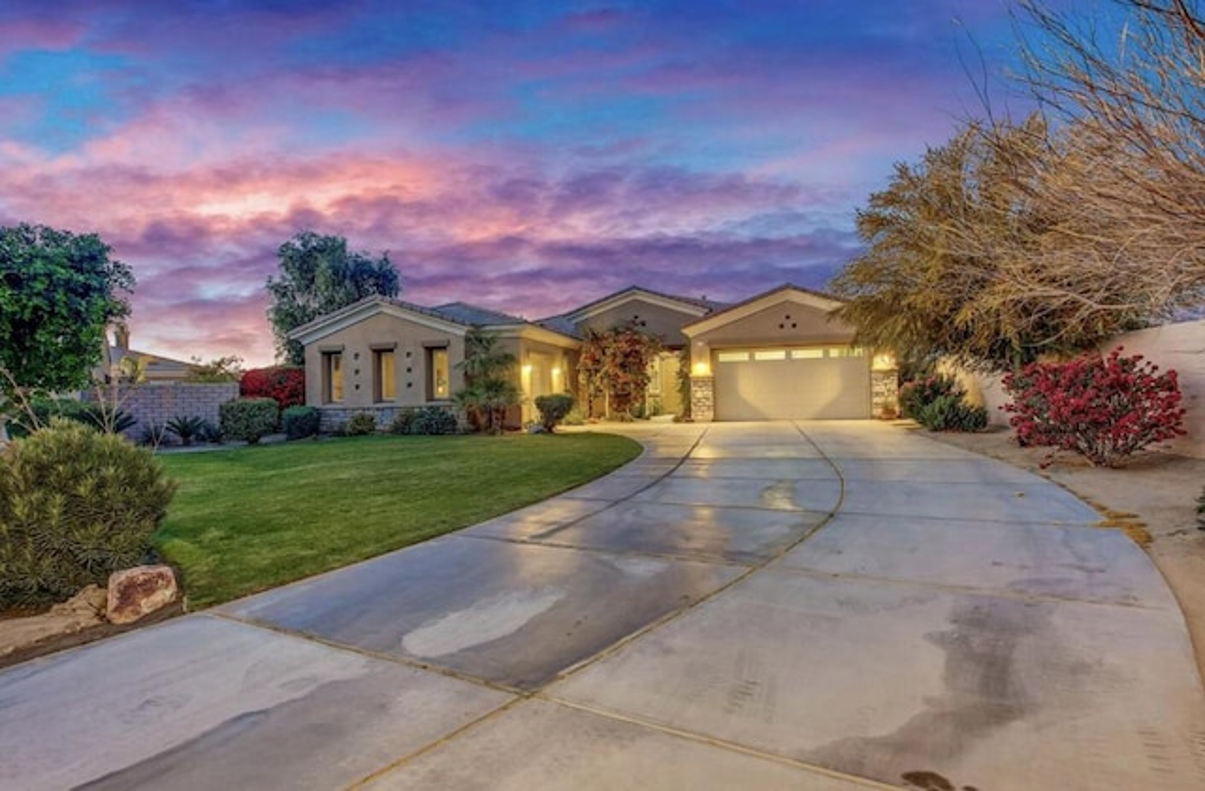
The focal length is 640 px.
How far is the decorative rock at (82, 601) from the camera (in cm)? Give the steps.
Edges: (52, 606), (105, 610)
True size ≈ 37.2 cm
Apparent size = √((105 − 52)² + (610 − 606)²) = 53 px
Depth = focal length × true size ÷ apparent size = 640 × 37.2 ÷ 53 = 449.2 cm
